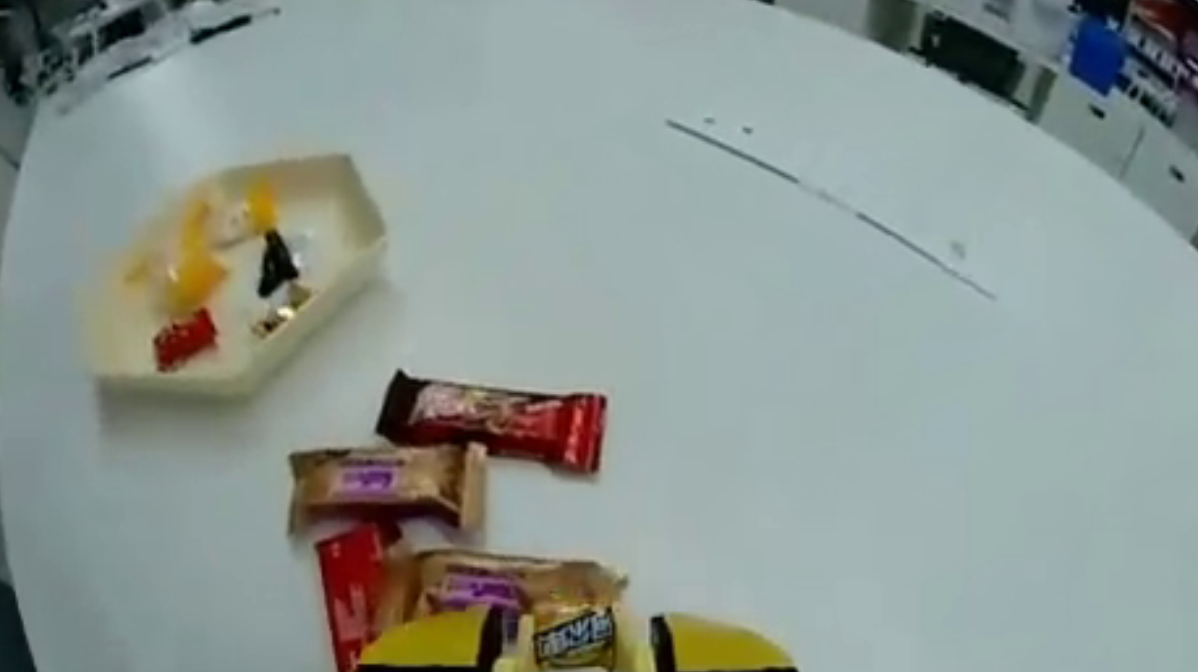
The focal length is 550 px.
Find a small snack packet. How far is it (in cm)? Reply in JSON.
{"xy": [519, 424], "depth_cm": 22.8}
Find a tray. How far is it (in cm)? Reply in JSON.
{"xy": [320, 192], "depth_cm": 34.3}
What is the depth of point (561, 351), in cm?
26.9
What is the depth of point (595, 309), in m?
0.29
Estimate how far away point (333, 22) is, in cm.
72.4
